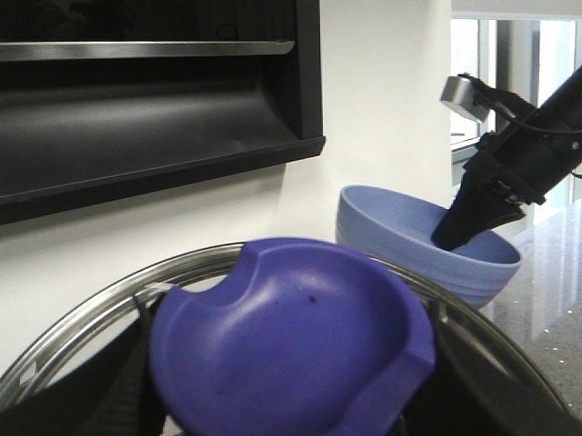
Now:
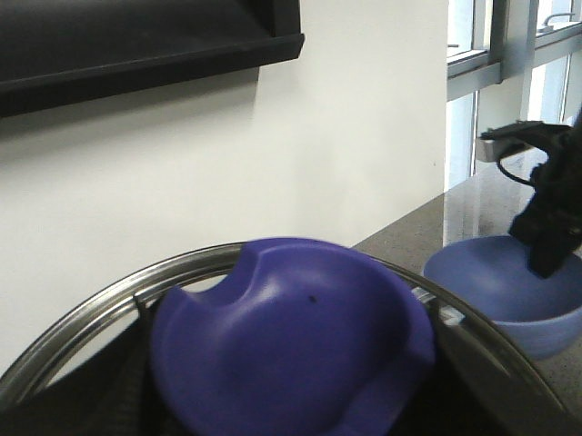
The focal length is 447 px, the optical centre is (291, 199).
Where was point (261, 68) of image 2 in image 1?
[288, 163]
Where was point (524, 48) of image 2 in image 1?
hidden
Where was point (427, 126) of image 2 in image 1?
hidden
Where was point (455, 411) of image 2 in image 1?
on the gripper
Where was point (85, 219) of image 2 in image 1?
hidden
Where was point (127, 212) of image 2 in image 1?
hidden
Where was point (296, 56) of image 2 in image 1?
[318, 154]
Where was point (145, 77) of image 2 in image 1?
[198, 173]
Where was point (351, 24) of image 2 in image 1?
[365, 125]
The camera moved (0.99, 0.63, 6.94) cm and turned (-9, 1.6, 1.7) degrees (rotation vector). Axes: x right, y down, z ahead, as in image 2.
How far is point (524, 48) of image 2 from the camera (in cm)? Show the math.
Match in image 1: hidden, so can't triangulate
Depth ≈ 144.8 cm
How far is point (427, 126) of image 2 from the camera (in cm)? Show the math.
Match in image 1: hidden, so can't triangulate
Depth ≈ 73.9 cm
